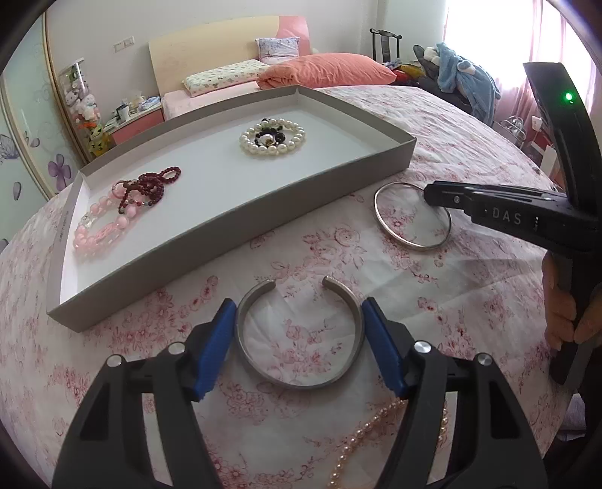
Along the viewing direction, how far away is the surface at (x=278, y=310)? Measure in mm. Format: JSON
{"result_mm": 124}
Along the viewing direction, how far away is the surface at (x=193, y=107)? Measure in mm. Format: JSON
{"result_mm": 1125}
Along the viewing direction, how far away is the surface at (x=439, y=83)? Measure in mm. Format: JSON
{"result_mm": 1253}
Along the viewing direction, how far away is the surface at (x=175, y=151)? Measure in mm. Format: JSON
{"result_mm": 228}
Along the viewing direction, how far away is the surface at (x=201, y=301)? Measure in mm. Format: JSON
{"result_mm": 126}
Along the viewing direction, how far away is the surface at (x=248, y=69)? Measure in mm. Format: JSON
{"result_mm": 1343}
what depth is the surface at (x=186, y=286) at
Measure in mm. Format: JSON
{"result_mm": 131}
